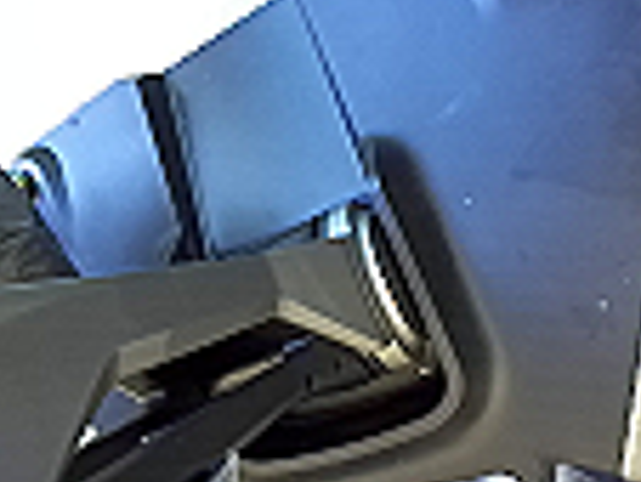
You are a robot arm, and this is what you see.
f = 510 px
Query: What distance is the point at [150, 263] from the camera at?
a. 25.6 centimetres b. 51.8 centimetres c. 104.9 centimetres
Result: b.
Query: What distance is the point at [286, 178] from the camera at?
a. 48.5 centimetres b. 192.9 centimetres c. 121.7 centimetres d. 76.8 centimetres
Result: a.
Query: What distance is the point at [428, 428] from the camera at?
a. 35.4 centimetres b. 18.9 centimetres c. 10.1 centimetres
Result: a.
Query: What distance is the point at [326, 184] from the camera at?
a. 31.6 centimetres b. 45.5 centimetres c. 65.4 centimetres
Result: b.
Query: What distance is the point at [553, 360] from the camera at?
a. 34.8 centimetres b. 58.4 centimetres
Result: a.
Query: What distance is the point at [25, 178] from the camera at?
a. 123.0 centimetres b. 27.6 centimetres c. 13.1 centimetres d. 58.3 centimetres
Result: d.
